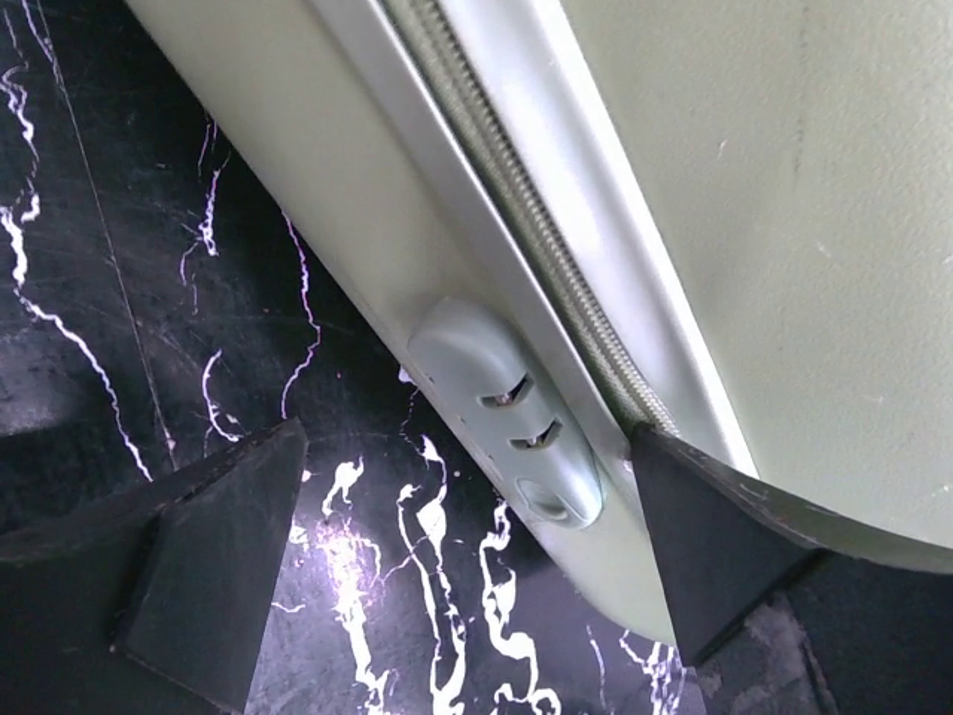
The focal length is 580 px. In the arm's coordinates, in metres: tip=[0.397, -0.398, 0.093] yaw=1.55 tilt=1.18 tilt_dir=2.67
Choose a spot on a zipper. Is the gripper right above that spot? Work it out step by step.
Zipper: at (422, 23)
Spot straight below the gripper: (307, 433)
Offset right in the image ≈ -0.052 m, after correcting for the viewing angle (in raw pixels, the point is right of the landing spot)
Offset up in the image ≈ 0.068 m
Image right, in the arm's axes = (cos(yaw), sin(yaw)) = (cos(1.55), sin(1.55)) = (0.021, 1.000)
Image up, in the arm's axes = (-sin(yaw), cos(yaw)) = (-1.000, 0.021)
Move = offset right · image right + offset up · image up = -0.052 · (0.021, 1.000) + 0.068 · (-1.000, 0.021) = (-0.069, -0.051) m
New position = tip + move = (0.397, -0.398) + (-0.069, -0.051) = (0.328, -0.449) m
Length of the move = √((-0.069)² + (-0.051)²) = 0.086 m
Lined up (within 0.02 m)? 0.086 ≥ 0.02, so no
